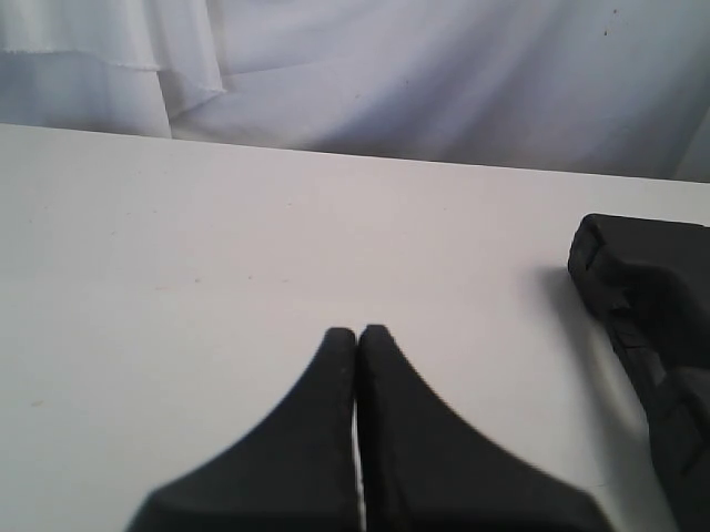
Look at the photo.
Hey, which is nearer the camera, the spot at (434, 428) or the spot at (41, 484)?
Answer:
spot at (434, 428)
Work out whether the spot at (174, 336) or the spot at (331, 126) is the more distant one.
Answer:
spot at (331, 126)
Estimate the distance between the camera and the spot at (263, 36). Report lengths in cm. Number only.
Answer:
80.3
